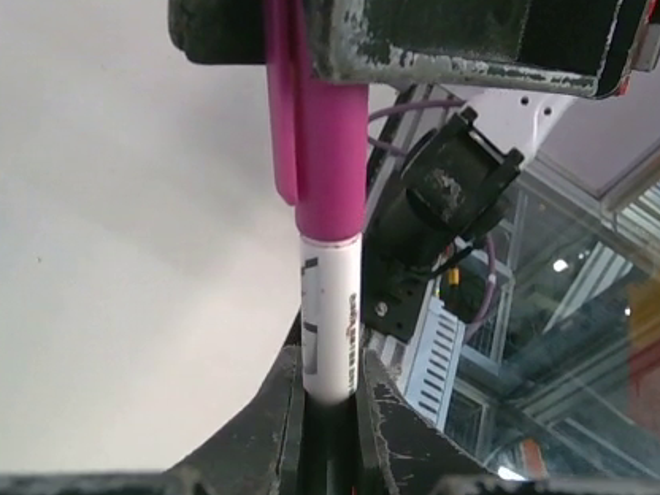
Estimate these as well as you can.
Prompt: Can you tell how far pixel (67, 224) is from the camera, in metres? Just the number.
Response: 0.446

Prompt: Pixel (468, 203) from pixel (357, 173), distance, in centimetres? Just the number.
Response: 37.7

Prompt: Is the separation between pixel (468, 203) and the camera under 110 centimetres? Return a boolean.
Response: true

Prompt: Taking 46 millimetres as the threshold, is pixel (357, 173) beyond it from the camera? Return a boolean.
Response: true

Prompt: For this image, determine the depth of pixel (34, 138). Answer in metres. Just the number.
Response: 0.478

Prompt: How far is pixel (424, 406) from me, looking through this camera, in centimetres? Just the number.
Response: 48.4

